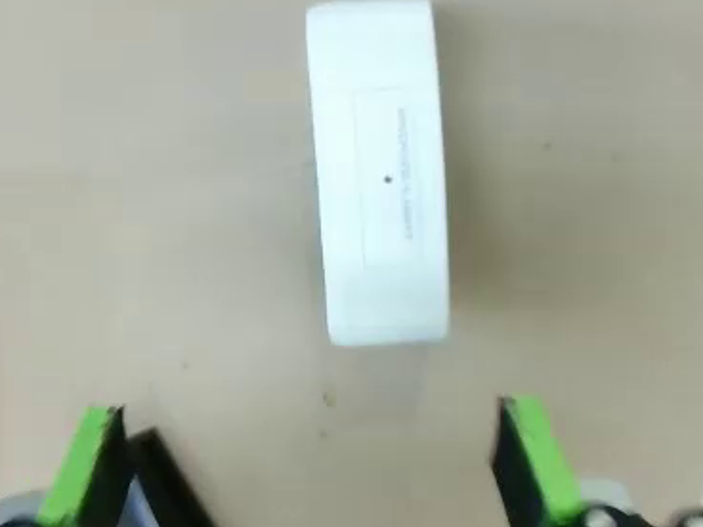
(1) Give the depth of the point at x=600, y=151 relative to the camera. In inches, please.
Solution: Somewhere near 11.3 in.
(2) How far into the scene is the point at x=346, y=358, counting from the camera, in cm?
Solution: Estimated at 33.5 cm.
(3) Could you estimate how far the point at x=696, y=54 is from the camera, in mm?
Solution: It's about 267 mm away.
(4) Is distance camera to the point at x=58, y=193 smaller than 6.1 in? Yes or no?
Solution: No.
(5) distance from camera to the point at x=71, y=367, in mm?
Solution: Its depth is about 374 mm.
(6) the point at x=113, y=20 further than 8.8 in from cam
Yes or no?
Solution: Yes.
